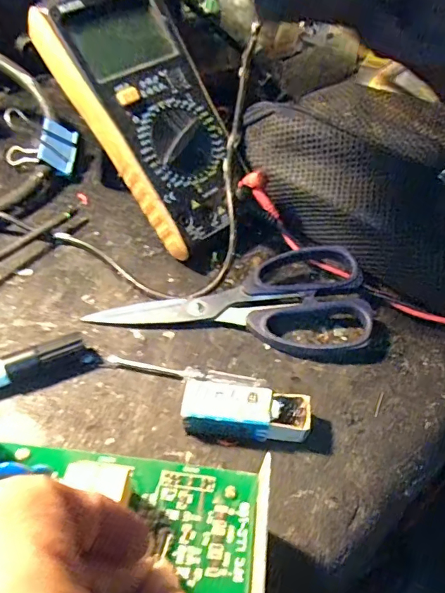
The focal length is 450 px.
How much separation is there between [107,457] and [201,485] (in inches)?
1.52

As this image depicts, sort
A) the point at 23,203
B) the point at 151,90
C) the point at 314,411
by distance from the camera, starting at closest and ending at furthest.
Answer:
the point at 314,411, the point at 151,90, the point at 23,203

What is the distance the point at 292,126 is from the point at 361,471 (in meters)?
0.226

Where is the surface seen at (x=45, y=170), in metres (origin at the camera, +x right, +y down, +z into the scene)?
(-0.136, -0.096, 0.373)

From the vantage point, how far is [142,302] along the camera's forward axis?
30.2cm

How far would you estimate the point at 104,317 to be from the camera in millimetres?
297

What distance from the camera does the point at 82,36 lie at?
0.981 ft

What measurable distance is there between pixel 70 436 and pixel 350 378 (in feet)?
0.541

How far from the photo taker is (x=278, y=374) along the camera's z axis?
0.893 ft

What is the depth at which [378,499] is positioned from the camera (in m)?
0.225

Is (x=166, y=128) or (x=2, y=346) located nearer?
(x=2, y=346)

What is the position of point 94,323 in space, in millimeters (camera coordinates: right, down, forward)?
(-81, 18, 294)

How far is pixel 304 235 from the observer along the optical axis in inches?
13.29

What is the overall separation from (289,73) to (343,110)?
82 millimetres

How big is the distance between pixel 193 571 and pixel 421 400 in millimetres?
173

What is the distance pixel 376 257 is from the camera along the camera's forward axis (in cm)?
31.3

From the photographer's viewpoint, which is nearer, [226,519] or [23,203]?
[226,519]

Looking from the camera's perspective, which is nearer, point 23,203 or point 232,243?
point 232,243

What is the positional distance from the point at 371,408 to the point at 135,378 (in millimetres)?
140

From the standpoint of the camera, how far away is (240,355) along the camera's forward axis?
0.281m

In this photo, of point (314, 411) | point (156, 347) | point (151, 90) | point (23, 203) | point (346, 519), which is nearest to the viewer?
point (346, 519)

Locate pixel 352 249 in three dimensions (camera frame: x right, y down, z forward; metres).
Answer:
(0.090, -0.032, 0.315)

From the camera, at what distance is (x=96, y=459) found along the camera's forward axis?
0.174 metres
